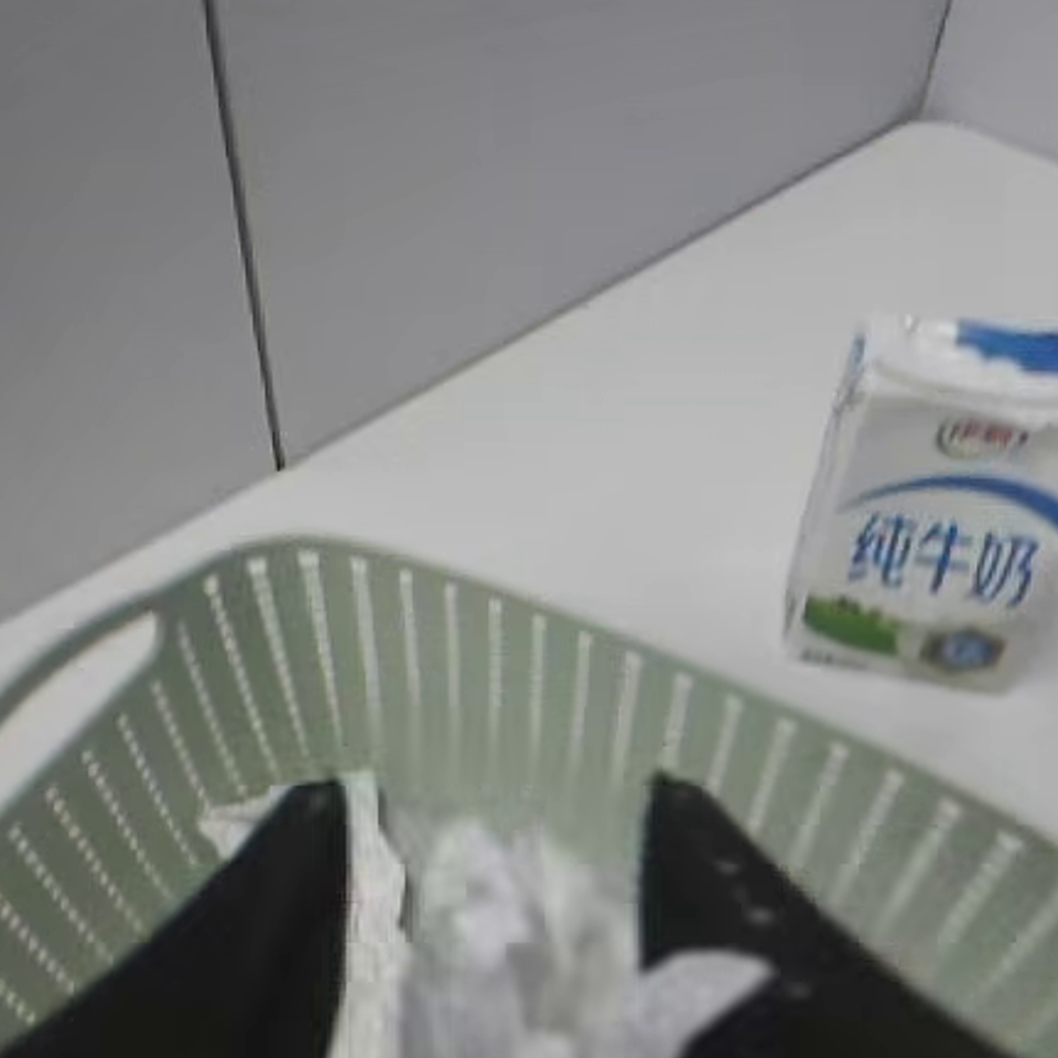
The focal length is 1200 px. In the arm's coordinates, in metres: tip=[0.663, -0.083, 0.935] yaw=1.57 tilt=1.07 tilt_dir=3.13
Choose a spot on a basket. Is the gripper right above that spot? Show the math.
Basket: pixel (492, 661)
Where the gripper would land: below the picture
Gap right in the picture: about 0.005 m
Gap up in the picture: about 0.112 m
Picture right, in the arm's axes = (cos(yaw), sin(yaw)) = (cos(1.57), sin(1.57)) = (0.001, 1.000)
Picture up, in the arm's axes = (-sin(yaw), cos(yaw)) = (-1.000, 0.001)
Move = gap right * picture right + gap up * picture up = 0.005 * (0.001, 1.000) + 0.112 * (-1.000, 0.001) = (-0.112, 0.005) m
Goal = tip + move = (0.663, -0.083) + (-0.112, 0.005) = (0.551, -0.078) m
Distance to move = sqrt((-0.112)^2 + 0.005^2) = 0.112 m
Lined up (within 0.02 m)? 0.112 >= 0.02, so no
